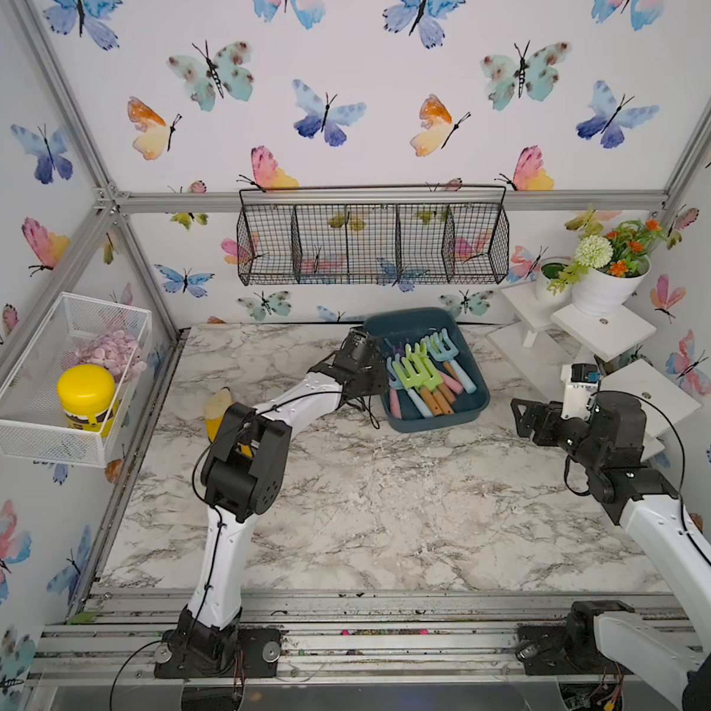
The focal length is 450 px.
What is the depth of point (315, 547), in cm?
87.4
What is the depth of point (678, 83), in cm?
80.8
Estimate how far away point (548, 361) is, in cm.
116.4
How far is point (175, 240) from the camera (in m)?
1.046
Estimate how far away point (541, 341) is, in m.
1.192
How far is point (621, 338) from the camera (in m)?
0.917
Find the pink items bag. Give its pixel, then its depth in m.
(119, 352), 0.705 m
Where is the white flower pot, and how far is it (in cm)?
(601, 292), 89.4 cm
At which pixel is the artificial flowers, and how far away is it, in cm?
(624, 251), 84.3 cm
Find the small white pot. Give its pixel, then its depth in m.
(546, 269), 1.042 m
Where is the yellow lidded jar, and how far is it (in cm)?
(86, 390), 64.5 cm
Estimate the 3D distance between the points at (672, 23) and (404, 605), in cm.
110.4
